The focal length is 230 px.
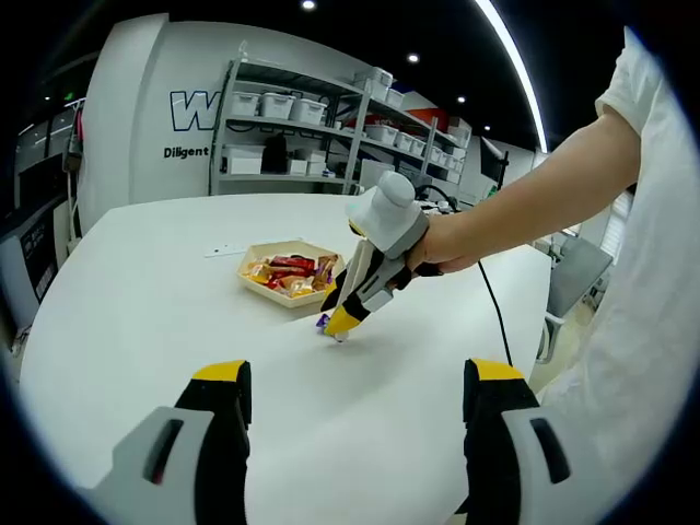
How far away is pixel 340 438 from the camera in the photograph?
0.179 metres

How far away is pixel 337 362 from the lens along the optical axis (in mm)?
273

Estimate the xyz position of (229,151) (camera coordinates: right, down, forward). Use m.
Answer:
(-1.214, -1.062, 1.813)

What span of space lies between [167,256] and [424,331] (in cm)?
54.2

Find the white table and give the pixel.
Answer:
(141, 318)

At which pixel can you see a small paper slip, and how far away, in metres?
(224,252), 0.457 metres

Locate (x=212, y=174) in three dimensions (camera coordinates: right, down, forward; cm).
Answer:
(-135.3, -82.8, 178.8)

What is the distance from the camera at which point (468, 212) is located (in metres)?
0.231

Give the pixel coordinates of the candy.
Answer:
(324, 322)

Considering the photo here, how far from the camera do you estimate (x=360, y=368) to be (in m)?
0.271

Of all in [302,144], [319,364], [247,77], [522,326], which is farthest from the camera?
[302,144]

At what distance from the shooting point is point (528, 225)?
0.192 meters

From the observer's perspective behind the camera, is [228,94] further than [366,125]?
No

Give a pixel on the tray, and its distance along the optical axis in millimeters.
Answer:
[287,300], 319 millimeters

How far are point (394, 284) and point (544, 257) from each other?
5.299 ft

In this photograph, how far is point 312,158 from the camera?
250.6cm

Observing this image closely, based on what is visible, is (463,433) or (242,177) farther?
(242,177)

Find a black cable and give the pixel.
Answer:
(497,306)

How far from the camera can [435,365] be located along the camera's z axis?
29.2 cm

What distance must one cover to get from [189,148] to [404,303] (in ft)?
8.711

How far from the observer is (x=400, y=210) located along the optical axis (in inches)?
8.67

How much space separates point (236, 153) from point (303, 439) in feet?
7.530
